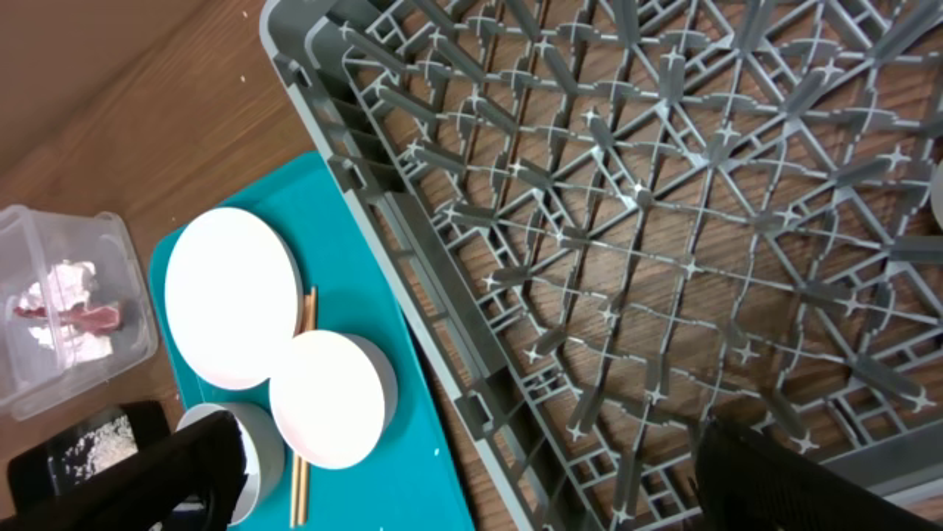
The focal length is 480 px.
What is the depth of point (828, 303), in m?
0.292
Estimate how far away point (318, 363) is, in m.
0.436
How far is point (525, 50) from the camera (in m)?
0.369
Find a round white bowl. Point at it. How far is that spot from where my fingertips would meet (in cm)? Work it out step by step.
Where the fingertips would meet: pixel (466, 439), depth ~ 9.5 cm
Round white bowl: pixel (332, 385), depth ~ 44.4 cm
Ahead = object depth - fingertip depth = 44.4 - 9.5 = 34.9 cm
Right of the fingertips ~ -12.5 cm
Down from the fingertips ~ 7.9 cm
Total distance = sqrt(ahead**2 + right**2 + down**2) = sqrt(34.9**2 + (-12.5)**2 + 7.9**2) = 37.9 cm
